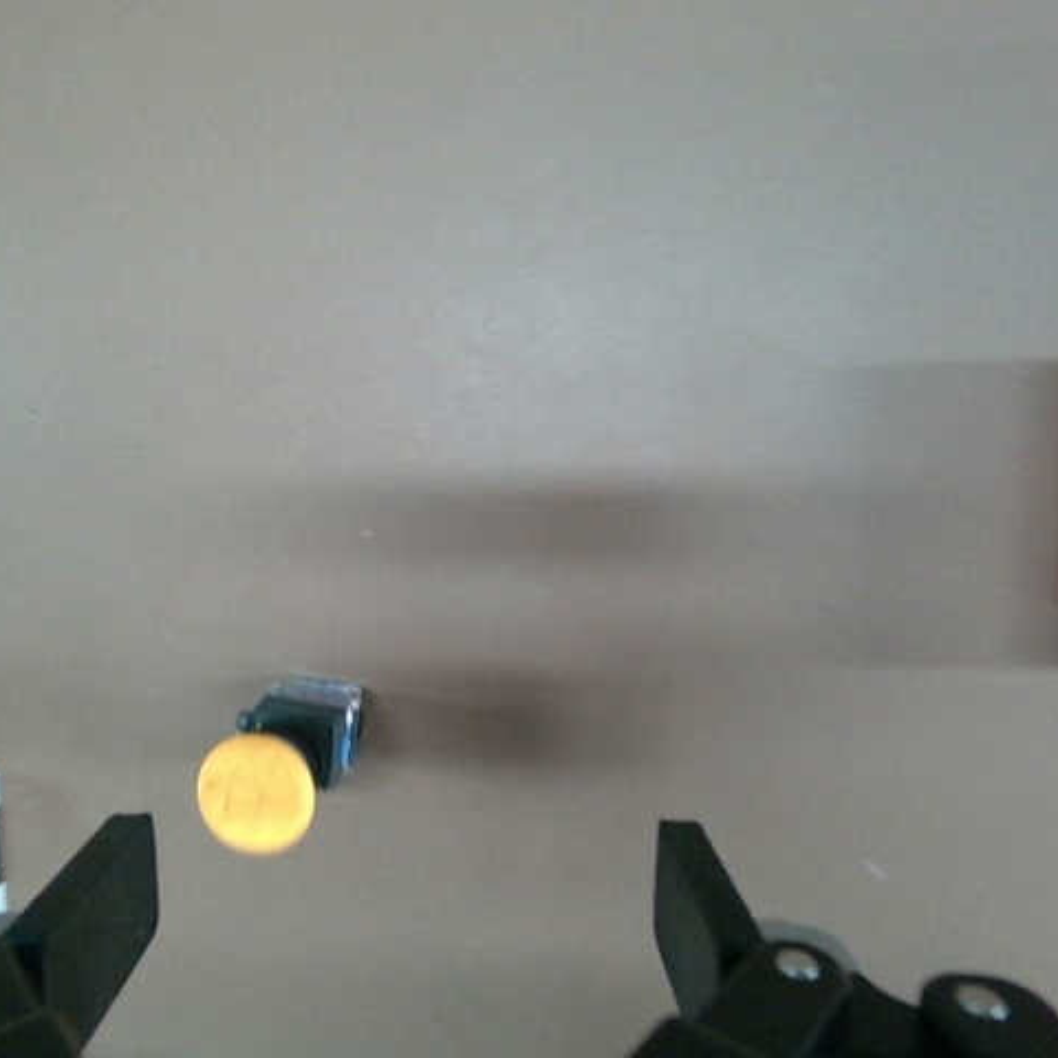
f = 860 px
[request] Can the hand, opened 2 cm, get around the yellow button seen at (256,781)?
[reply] Nope
